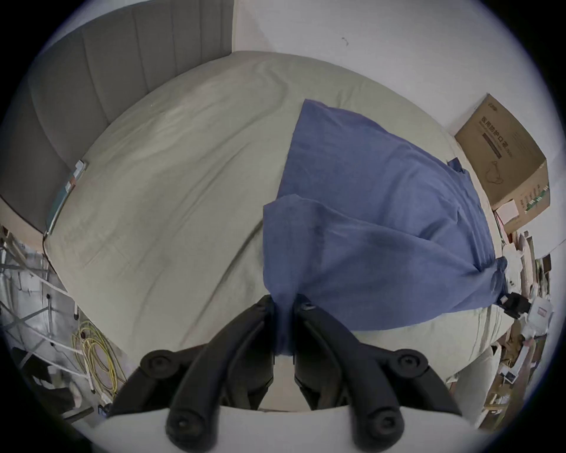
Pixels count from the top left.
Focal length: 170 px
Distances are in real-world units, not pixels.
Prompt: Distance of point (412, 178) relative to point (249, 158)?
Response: 270 mm

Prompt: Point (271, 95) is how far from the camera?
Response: 287 mm

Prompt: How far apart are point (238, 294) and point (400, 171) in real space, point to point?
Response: 299 mm

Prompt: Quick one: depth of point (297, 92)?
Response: 310 mm

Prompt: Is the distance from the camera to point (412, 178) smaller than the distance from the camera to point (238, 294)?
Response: no

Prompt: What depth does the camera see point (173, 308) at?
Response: 121 mm

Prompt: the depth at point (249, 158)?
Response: 201 mm

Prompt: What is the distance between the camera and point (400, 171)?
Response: 230 mm

